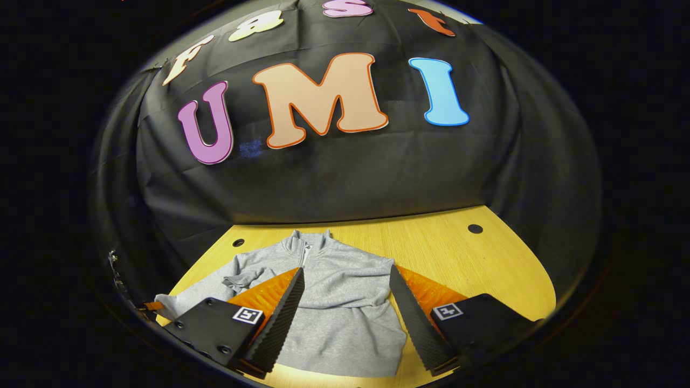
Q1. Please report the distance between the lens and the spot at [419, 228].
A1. 20.9 inches.

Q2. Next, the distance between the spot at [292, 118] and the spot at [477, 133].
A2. They're about 24.0 inches apart.

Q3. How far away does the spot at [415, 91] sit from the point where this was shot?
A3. That's 16.1 inches.

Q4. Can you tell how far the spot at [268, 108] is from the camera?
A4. The spot at [268, 108] sits about 16.3 inches away.

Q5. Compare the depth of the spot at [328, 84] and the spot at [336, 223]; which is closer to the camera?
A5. The spot at [328, 84] is nearer the lens.

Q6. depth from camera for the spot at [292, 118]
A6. Maybe 17.3 inches.

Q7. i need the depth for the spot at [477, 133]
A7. The camera is 16.9 inches from the spot at [477, 133].

